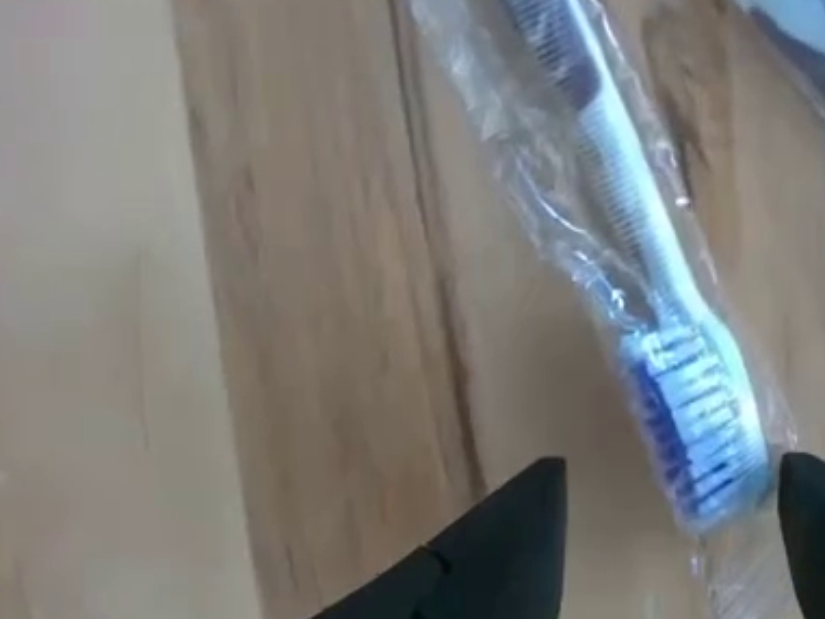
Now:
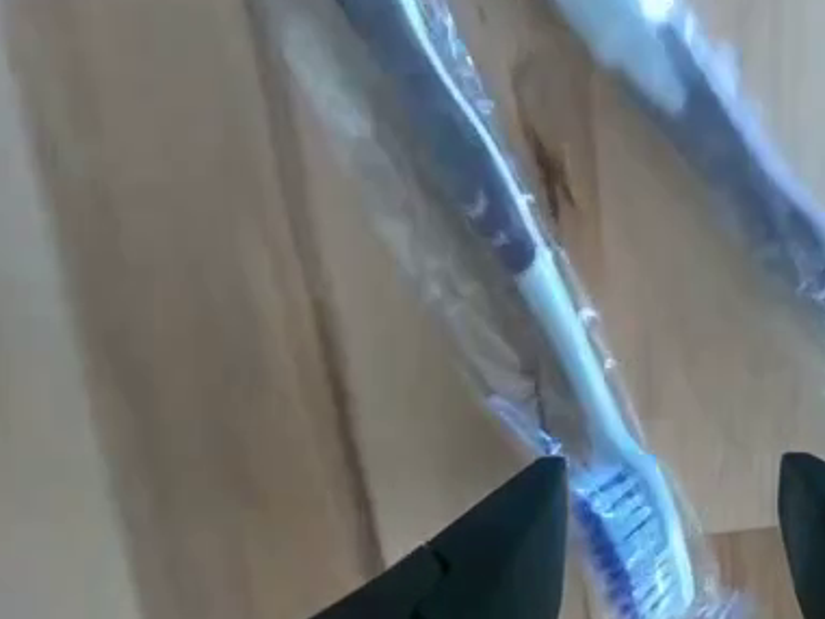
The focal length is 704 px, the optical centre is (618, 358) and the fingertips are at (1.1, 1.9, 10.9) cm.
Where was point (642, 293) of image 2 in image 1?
[781, 260]
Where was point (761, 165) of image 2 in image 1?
out of view
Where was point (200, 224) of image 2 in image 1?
[331, 191]
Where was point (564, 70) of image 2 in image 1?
[697, 24]
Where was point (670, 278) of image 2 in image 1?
[812, 240]
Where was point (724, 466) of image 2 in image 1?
out of view
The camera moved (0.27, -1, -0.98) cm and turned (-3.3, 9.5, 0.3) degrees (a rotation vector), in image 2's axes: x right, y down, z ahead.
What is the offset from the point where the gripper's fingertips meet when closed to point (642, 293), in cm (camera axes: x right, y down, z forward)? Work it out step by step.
Match in image 1: (781, 260)
Lens distortion: small
With the camera's turn undone = (781, 260) rotated by (3.3, -9.5, -0.3) degrees = (662, 221)
Parallax in y = 221 - 293 = -72 px
Pixels from centre = 221 - 358 = -137 px
Depth = (focal length * move down - pixels from centre * move ahead) / parallax = (704 * (-1) - (-137) * (-0.98)) / (-72) = (-704 - 134.26) / (-72) = -838.26 / (-72) = 11.6 cm
Right of the camera = (x - centre x) * depth / focal length = (642 - 618) * 11.6 / 704 = 0.4 cm
Down from the camera = (y - centre y) * depth / focal length = (293 - 358) * 11.6 / 704 = -1.1 cm
Offset = (right, down, depth) - fingertips = (0.4, -1.1, 11.6) - (1.1, 1.9, 10.9) = (-0.7, -3.0, 0.7) cm
Between the fingers? no
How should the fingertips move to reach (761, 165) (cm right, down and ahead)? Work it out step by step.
Match in image 1: out of view, so can't triangulate
Estimated depth: about 11.0 cm
Right of the camera = (x - centre x) * depth / focal length = (761 - 618) * 11.0 / 704 = 2.2 cm
Down from the camera = (y - centre y) * depth / focal length = (165 - 358) * 11.0 / 704 = -3.0 cm
Offset = (right, down, depth) - fingertips = (2.2, -3.0, 11.0) - (1.1, 1.9, 10.9) = (1.1, -4.9, 0.1) cm
Between the fingers? no
